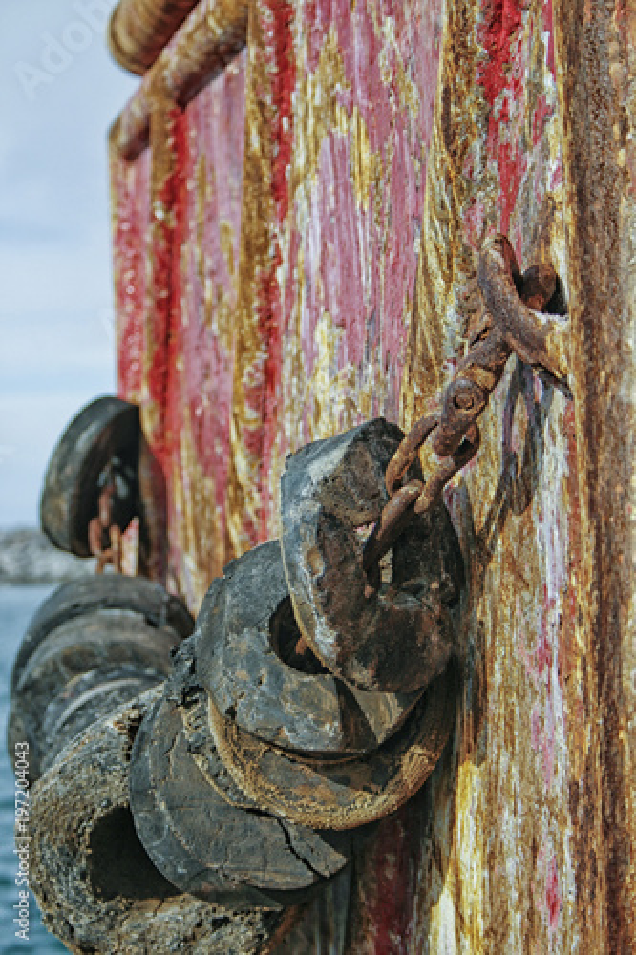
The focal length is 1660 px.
Tell me the distance from the viewpoint to the worn rubber block at (339, 577). Use m. Number only.
Answer:
1.22
Please tell me how long the worn rubber block at (339, 577) is. Use m. Number only.
Answer:
0.20
